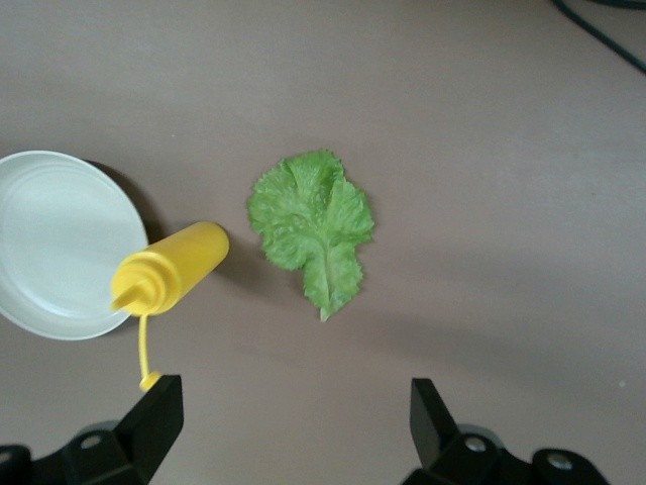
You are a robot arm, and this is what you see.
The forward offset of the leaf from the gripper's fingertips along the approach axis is 8.8 inches.
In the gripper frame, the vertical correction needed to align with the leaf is 2.0 inches up.
